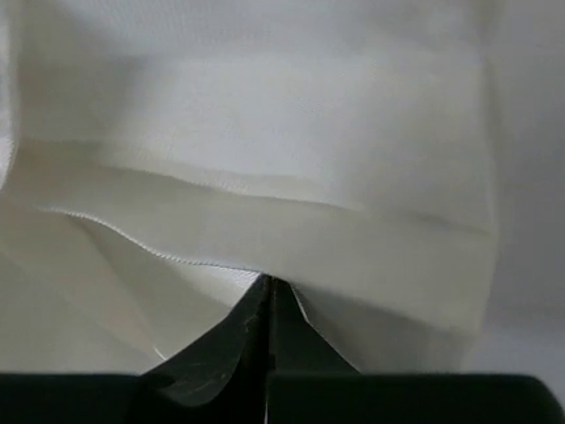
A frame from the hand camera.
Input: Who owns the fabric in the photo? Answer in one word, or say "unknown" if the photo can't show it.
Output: Unknown
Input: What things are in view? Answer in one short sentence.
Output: Folded white cloth and a black gripper are in view.
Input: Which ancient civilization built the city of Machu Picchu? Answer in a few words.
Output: The Inca civilization
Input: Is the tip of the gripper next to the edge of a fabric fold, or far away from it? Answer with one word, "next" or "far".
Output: Next
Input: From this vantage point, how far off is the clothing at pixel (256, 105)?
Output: Its depth is about 4.3 inches.
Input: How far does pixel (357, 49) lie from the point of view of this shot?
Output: It's about 3.6 inches away.
